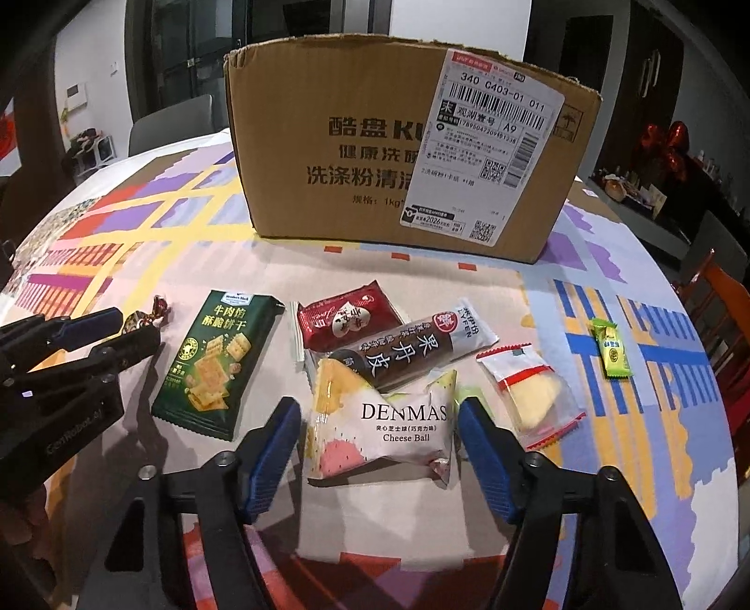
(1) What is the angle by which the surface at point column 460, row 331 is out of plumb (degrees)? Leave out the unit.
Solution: 57
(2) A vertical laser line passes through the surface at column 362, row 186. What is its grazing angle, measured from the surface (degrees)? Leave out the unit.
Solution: 3
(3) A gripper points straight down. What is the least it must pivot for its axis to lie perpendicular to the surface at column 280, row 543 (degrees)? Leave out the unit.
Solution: 0
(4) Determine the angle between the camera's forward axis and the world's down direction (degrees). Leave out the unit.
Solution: 42
